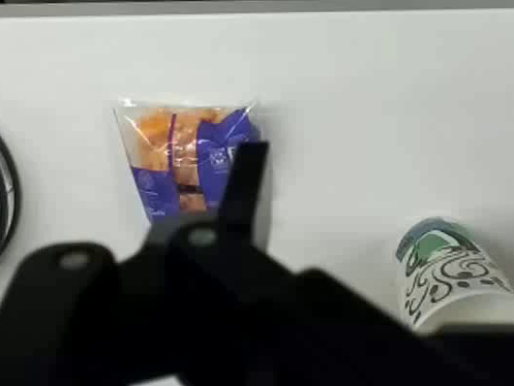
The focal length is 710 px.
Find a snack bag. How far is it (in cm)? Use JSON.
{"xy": [189, 153], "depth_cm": 44.5}
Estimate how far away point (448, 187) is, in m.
0.50
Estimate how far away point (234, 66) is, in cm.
45.3
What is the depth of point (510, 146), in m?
0.49
